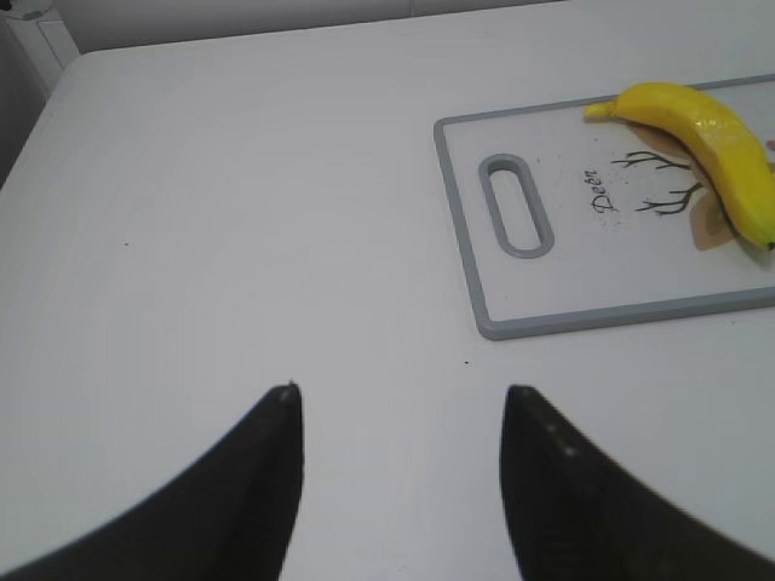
For alignment with the cutting board at column 484, row 292, what lateral step should the arm take, in centimeters? Roughly is fine. Count right as positive.
6
Where's the banana at column 715, row 138 relative to you, gripper frame, all three ways, in centimeters? Roughly is fine. Positive means right and up and forward.
(23, 1, 34)
How far is the cutting board at column 484, row 292 beyond where the jaws currently end, along the gripper axis, in centimeters? Roughly is fine.
28
